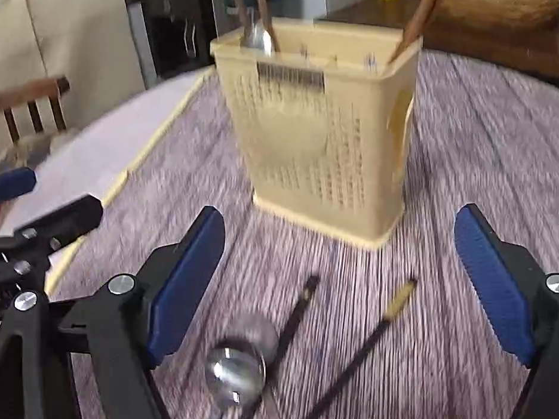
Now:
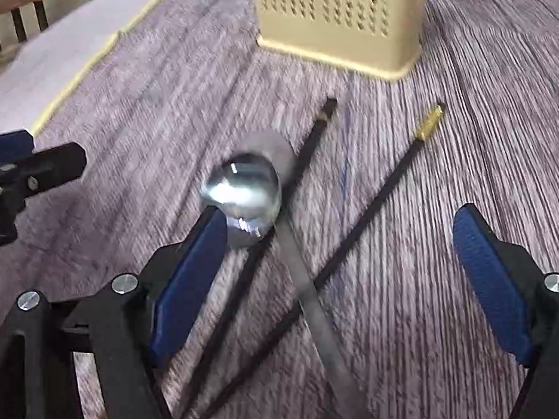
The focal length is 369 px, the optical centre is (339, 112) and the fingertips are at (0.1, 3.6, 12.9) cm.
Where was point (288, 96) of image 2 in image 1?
[278, 267]
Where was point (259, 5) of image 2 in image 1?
[251, 172]
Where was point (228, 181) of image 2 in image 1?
[223, 363]
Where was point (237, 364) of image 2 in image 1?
out of view
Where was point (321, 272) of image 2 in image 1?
out of view
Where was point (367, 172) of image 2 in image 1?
[340, 347]
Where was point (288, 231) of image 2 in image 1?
[271, 399]
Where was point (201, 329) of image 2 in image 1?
out of view
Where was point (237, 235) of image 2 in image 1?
[232, 402]
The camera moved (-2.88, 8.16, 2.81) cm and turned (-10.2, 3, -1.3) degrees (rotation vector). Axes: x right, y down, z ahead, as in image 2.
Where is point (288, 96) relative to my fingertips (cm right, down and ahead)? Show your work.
In image 1: (278, 267)
Lens distortion: too large to triangulate
Depth by eye ~ 25.2 cm
Right of the camera = (x - centre x) * depth / focal length = (288 - 339) * 25.2 / 369 = -3.5 cm
Down from the camera = (y - centre y) * depth / focal length = (96 - 112) * 25.2 / 369 = -1.1 cm
Offset = (right, down, depth) - fingertips = (-3.5, -1.1, 25.2) - (0.1, 3.6, 12.9) = (-3.6, -4.7, 12.3) cm
Between the fingers? no
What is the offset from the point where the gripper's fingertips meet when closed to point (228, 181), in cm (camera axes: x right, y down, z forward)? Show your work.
In image 1: (223, 363)
Lens distortion: too large to triangulate
Depth by eye ~ 16.4 cm
Right of the camera ~ -5.2 cm
Down from the camera ~ 3.2 cm
Offset = (right, down, depth) - fingertips = (-5.2, 3.2, 16.4) - (0.1, 3.6, 12.9) = (-5.3, -0.4, 3.5) cm
Between the fingers? no
